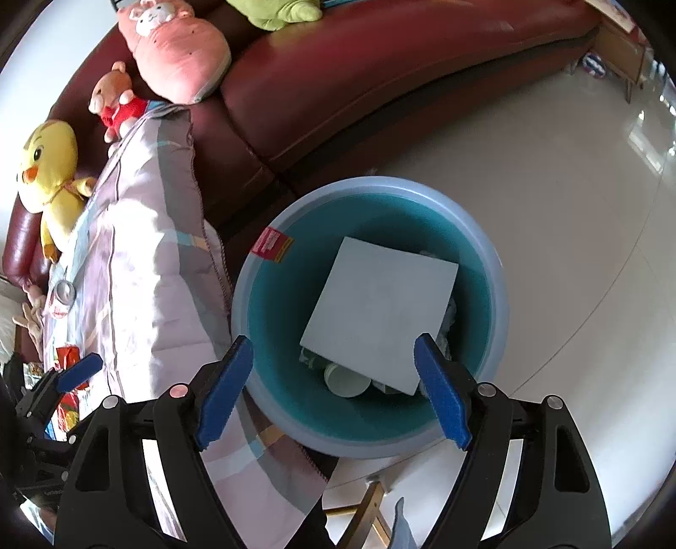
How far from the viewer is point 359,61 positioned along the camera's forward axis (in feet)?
1.155

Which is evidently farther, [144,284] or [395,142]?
[395,142]

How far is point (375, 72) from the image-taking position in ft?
1.185

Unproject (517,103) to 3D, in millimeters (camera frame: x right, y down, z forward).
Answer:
(675, -623, 622)

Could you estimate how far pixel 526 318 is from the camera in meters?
0.483

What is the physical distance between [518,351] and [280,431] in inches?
21.52

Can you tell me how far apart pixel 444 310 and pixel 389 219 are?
10.4 centimetres

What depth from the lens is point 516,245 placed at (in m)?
0.534

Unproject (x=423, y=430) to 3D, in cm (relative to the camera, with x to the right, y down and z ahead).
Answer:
(6.2, 11.0, 15.0)

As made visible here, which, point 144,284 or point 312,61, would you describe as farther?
point 312,61

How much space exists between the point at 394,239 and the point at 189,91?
61.0cm

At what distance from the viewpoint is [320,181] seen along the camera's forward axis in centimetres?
55.6

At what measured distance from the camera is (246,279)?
236 mm

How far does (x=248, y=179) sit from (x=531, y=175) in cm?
74.7

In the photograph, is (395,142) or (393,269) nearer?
(393,269)

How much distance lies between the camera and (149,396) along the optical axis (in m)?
0.158

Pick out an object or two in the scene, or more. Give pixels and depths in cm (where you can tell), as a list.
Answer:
- white paper sheet (380,321): 25.2 cm
- dark red sofa (380,72): 36.2 cm
- yellow duck (51,178)
- blue-green trash bin (501,296): 15.5 cm
- paper cup (347,381): 27.6 cm
- metal can (64,292)

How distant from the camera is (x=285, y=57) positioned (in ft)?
1.277
